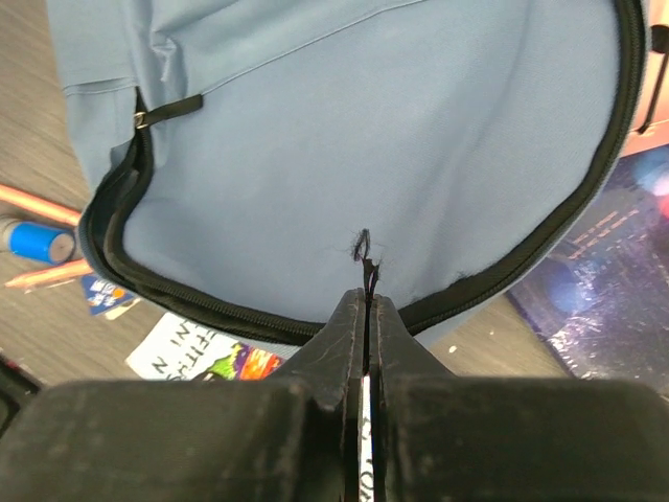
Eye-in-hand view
nearer of pixel [104, 166] and pixel [353, 65]: Pixel [353, 65].
pixel [462, 420] distance from pixel [36, 443]: 3.0 cm.
direct distance pixel [104, 166]–pixel [533, 25]: 27.1 cm.
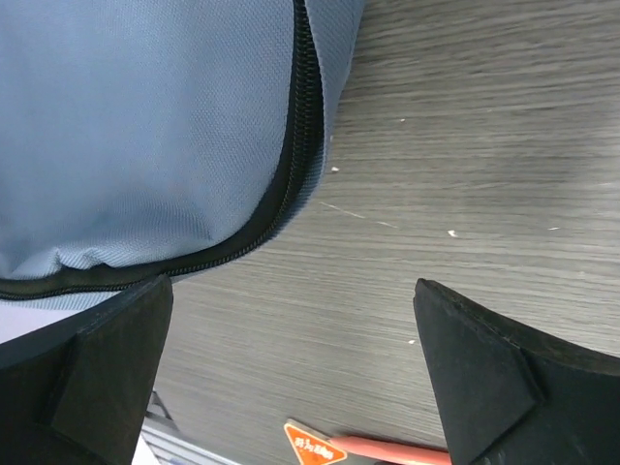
pixel [435, 85] distance from pixel [599, 75]: 4.7 cm.
direct distance pixel [496, 86]–pixel [128, 65]: 13.2 cm.
